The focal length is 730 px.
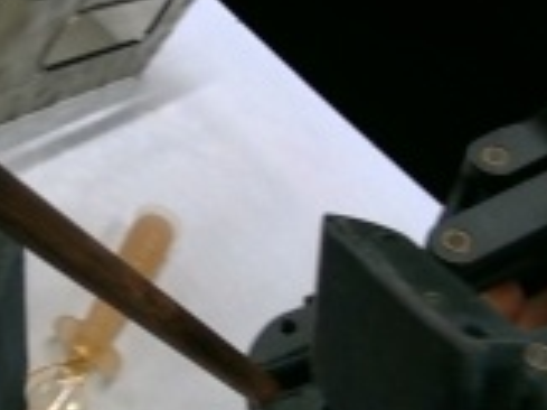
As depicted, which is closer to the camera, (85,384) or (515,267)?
(515,267)

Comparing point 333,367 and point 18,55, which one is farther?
point 18,55

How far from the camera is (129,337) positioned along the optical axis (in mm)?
268

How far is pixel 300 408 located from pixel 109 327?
5.51 inches

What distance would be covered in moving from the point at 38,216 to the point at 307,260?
316 millimetres

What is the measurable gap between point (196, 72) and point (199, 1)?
85 millimetres

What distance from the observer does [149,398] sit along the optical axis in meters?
0.26

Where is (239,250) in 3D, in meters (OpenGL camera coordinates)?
(-0.017, -0.021, -0.347)

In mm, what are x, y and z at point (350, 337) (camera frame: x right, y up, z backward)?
(9, -16, -93)

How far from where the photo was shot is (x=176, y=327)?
0.329 ft

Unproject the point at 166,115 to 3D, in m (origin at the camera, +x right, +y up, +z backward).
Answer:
(-0.056, 0.046, -0.379)

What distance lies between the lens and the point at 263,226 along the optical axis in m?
0.37

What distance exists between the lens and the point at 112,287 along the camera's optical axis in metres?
0.09

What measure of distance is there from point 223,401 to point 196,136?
0.508 feet

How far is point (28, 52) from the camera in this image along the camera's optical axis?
0.854ft

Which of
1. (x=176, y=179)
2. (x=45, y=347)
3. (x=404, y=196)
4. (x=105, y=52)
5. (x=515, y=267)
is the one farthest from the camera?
(x=404, y=196)

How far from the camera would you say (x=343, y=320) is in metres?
0.09

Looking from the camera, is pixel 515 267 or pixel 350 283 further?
pixel 515 267

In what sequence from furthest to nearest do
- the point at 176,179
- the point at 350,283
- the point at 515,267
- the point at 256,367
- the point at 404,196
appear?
the point at 404,196 → the point at 176,179 → the point at 515,267 → the point at 256,367 → the point at 350,283

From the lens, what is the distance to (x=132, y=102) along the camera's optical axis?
0.37 m

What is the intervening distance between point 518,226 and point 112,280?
0.298ft

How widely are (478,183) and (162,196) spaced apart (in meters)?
0.20

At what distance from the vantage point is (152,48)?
1.204 ft
